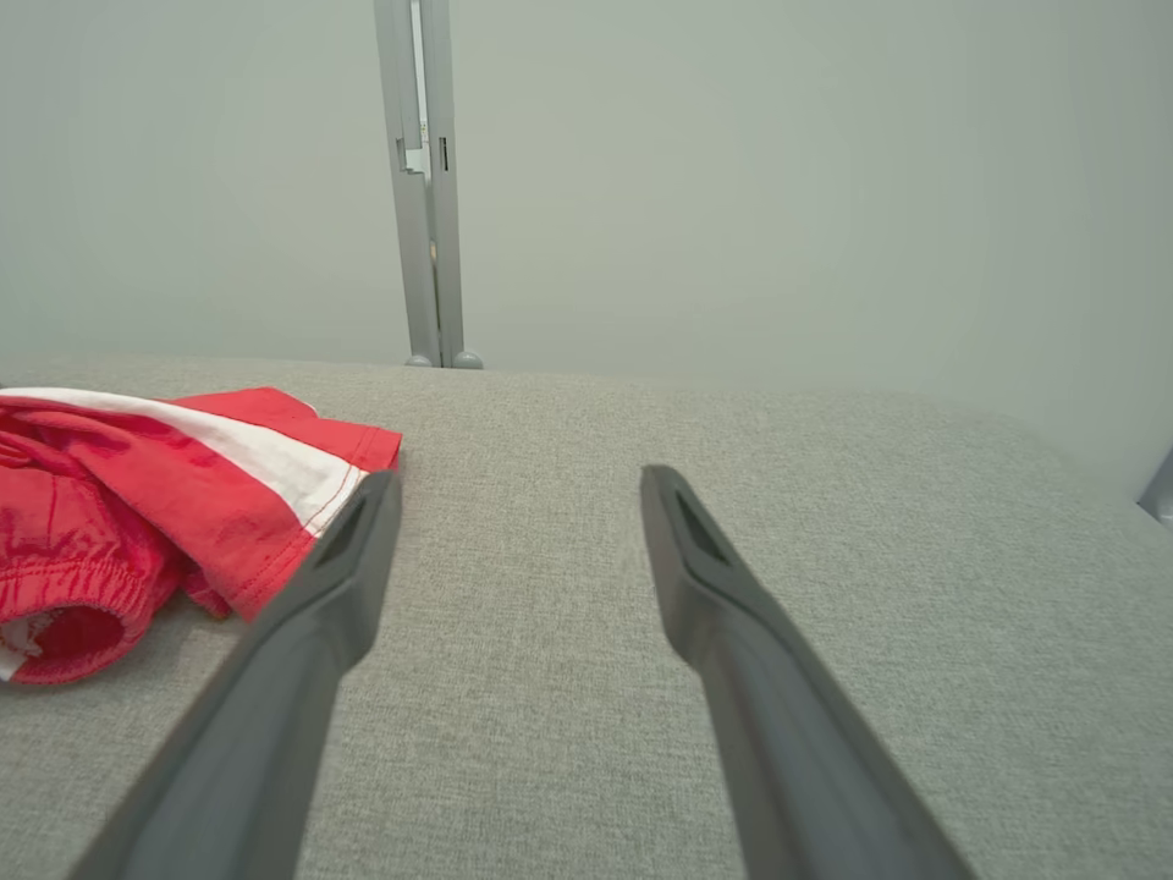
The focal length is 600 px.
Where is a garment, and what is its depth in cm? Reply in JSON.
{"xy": [6, 515], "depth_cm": 20.4}
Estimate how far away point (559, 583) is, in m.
0.261
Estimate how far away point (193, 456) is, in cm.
24.7
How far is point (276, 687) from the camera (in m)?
0.068
